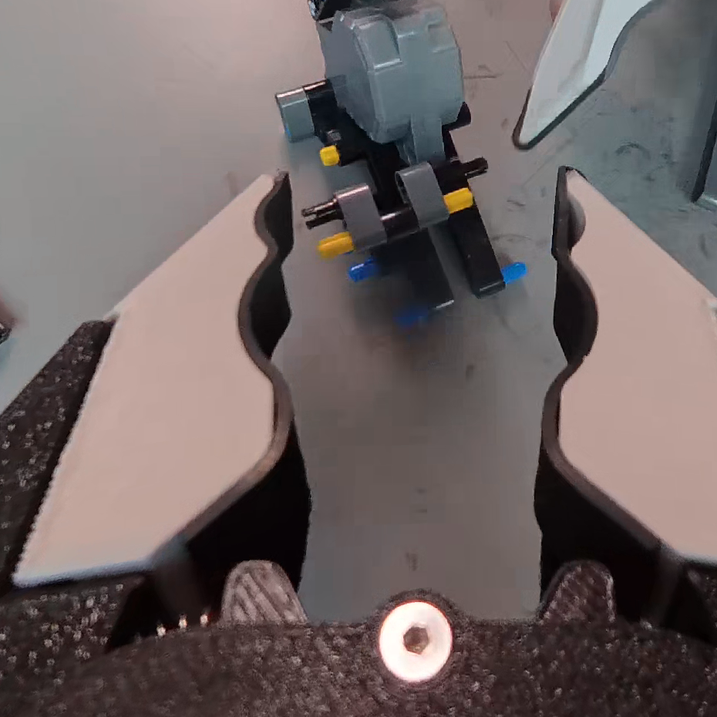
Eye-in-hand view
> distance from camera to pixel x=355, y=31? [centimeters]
I'd say 13.0 centimeters.
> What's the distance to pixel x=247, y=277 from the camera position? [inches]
The camera is 4.0 inches from pixel x=247, y=277.
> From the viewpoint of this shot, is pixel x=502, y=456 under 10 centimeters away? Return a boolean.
False
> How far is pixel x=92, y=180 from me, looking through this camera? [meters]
It's 0.179 meters away.
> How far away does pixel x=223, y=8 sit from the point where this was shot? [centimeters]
Around 19.0 centimeters.
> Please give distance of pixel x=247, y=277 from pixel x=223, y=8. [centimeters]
That's roughly 13.6 centimeters.
